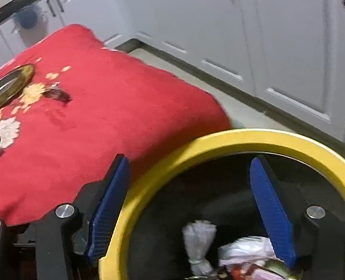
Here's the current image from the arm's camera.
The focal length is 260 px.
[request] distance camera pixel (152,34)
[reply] About 145 cm.
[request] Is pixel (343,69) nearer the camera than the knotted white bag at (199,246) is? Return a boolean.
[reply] False
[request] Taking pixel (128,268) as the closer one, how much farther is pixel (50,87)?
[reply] About 17 cm.
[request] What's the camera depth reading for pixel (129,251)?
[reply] About 26 cm.
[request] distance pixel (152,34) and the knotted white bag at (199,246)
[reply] About 135 cm.
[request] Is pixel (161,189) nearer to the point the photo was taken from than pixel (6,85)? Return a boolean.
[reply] True
